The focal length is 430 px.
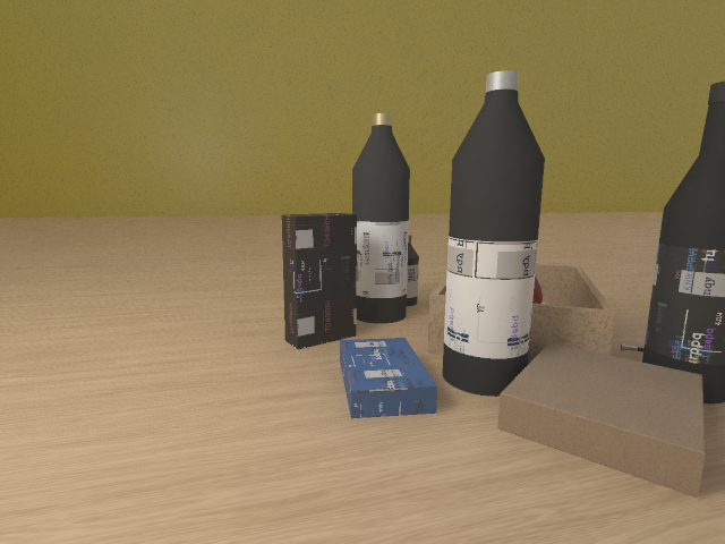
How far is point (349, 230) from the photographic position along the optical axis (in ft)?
1.848

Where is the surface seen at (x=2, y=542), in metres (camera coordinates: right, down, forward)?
(-0.208, 0.157, 0.248)

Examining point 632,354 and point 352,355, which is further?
point 632,354

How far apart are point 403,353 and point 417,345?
107 millimetres

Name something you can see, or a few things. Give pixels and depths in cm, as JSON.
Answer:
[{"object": "bottle", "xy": [381, 226], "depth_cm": 62.7}, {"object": "box", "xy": [385, 379], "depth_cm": 40.0}]

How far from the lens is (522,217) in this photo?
396mm

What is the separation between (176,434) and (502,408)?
10.84 inches

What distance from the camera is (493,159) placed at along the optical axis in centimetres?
38.7

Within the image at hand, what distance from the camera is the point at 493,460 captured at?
32.6 centimetres

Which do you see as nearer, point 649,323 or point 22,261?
point 649,323

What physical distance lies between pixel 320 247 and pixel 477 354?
23.4 cm

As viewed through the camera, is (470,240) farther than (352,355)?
No

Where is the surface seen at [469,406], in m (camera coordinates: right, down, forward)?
(0.102, 0.128, 0.408)

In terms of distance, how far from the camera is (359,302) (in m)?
0.663

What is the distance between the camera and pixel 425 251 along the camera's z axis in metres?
1.432

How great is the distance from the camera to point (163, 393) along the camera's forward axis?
42.8 centimetres

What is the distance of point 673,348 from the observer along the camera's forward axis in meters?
0.423

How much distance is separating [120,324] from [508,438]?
1.853ft
